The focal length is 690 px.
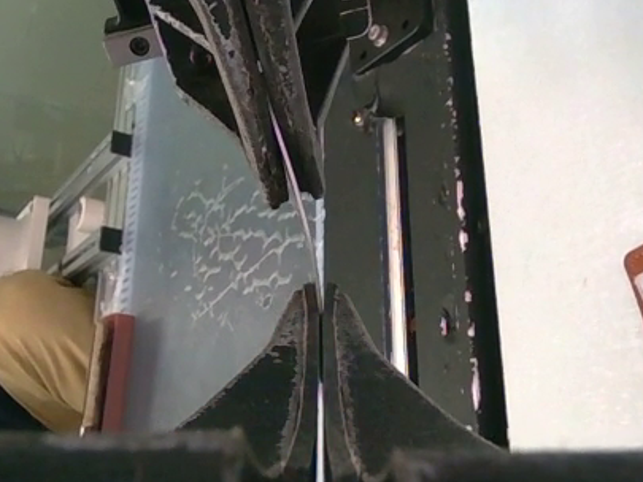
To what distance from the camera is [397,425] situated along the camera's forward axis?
0.079 metres

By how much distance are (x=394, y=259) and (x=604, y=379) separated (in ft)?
0.477

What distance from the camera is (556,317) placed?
30.3 centimetres

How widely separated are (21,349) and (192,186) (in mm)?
335

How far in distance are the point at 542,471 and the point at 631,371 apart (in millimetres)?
266

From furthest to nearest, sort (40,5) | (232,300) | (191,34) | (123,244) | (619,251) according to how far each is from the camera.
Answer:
(40,5) → (123,244) → (232,300) → (619,251) → (191,34)

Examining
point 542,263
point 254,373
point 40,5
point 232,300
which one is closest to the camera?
point 254,373

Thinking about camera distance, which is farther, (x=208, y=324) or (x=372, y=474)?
(x=208, y=324)

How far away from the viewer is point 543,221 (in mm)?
318

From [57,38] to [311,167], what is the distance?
58.45 inches

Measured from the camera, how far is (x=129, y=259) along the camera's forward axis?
0.751 meters

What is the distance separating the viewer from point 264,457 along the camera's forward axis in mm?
65

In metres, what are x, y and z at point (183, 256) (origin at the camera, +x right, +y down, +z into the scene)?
(-0.127, 0.014, 0.634)

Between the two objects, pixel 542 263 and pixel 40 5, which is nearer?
pixel 542 263

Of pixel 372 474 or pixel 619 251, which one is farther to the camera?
pixel 619 251

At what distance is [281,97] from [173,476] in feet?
0.366

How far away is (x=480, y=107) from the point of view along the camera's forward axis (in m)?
0.366

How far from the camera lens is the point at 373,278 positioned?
406 mm

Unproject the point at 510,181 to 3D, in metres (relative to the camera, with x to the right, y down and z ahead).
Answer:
(0.094, -0.030, 0.339)

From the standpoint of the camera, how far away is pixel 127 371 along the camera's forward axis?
0.682 m

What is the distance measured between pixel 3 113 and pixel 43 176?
11.62 inches

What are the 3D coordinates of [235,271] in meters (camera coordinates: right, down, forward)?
(-0.068, 0.024, 0.546)

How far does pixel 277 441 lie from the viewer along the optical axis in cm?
7.3
